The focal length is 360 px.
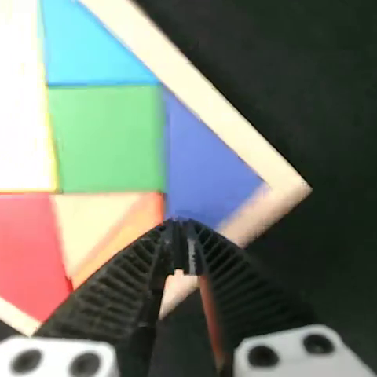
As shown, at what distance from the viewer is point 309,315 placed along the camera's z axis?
0.09 metres

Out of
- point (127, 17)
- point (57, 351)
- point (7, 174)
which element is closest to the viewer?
point (57, 351)

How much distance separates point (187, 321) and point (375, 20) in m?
0.13

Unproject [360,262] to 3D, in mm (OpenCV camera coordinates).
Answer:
(69, 30, 141)

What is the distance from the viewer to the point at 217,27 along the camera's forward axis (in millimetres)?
114

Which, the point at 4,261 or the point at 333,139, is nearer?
the point at 333,139

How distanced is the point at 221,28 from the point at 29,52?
6.2 centimetres

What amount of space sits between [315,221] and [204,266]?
0.05m

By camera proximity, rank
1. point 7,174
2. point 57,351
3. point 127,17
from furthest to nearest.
point 7,174
point 127,17
point 57,351

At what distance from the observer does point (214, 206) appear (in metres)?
0.13

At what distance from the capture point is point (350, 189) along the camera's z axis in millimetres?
130

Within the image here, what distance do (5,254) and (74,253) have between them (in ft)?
0.09

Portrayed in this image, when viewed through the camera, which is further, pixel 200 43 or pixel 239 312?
pixel 200 43

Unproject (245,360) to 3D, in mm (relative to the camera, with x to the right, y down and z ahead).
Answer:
(12, 35, 73)

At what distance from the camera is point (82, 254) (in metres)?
0.14

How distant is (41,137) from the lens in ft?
0.41

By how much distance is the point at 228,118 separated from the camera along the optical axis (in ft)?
0.40

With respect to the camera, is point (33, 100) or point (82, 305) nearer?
point (82, 305)

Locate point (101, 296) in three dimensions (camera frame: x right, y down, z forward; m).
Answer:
(-0.023, 0.028, 0.095)

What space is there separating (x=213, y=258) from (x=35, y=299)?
0.08m

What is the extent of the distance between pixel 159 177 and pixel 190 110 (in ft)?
0.09

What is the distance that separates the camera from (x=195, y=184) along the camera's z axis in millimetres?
131

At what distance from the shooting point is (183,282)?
0.15m
